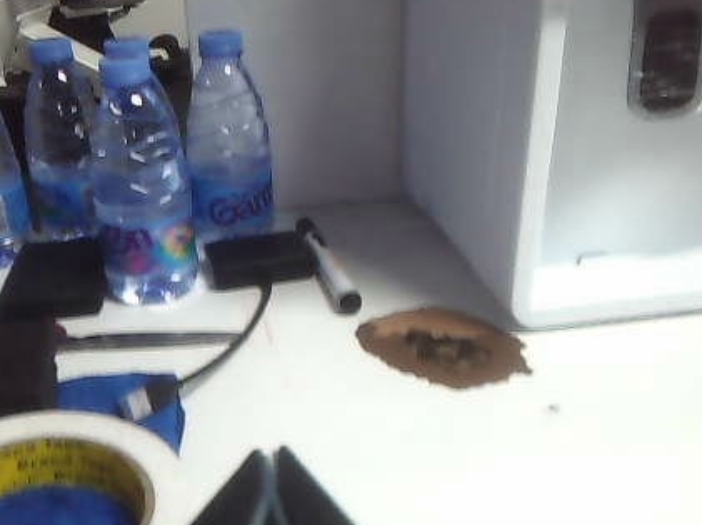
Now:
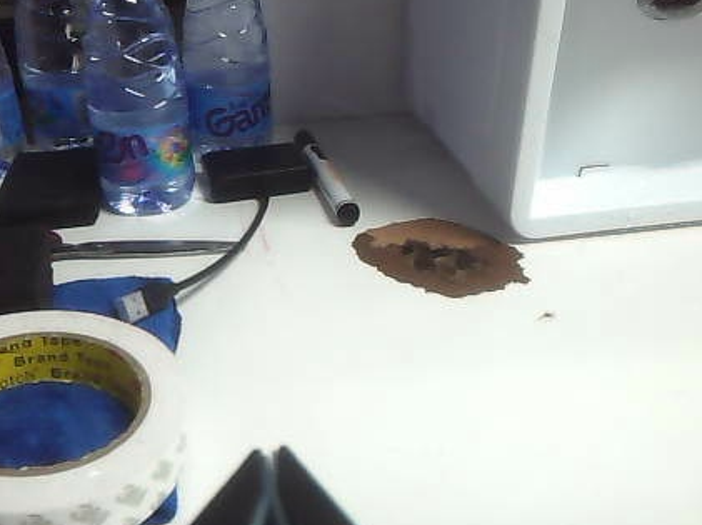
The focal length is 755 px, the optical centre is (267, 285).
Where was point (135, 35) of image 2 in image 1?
[141, 135]
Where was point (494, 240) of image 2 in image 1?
[496, 330]
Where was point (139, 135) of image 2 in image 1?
[143, 229]
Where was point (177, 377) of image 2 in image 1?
[180, 479]
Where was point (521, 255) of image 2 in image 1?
[523, 345]
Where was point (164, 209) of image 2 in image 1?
[167, 298]
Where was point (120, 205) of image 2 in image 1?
[125, 295]
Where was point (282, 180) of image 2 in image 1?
[284, 269]
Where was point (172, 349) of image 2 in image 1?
[175, 448]
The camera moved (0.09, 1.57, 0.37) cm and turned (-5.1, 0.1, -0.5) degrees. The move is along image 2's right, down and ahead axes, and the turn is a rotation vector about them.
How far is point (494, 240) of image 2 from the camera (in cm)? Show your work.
Match in image 1: (496, 330)
Lens distortion: small
Corrected for the turn = (496, 330) rotated by (5.1, -0.1, 0.5) degrees = (494, 265)
Parallax in y = 265 - 240 = 25 px
Pixels from centre = 265 - 285 = -20 px
Depth = (focal length * move down - pixels from centre * move ahead) / parallax = (755 * 1.57 - (-20) * 0.37) / 25 = (1185.35 - (-7.4)) / 25 = 1192.75 / 25 = 47.7 cm
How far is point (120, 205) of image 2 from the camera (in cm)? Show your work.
Match in image 1: (125, 295)
Lens distortion: small
Corrected for the turn = (125, 295) rotated by (5.1, -0.1, 0.5) degrees = (123, 226)
Parallax in y = 226 - 205 = 21 px
Pixels from centre = 226 - 285 = -59 px
Depth = (focal length * move down - pixels from centre * move ahead) / parallax = (755 * 1.57 - (-59) * 0.37) / 21 = (1185.35 - (-21.83)) / 21 = 1207.18 / 21 = 57.5 cm
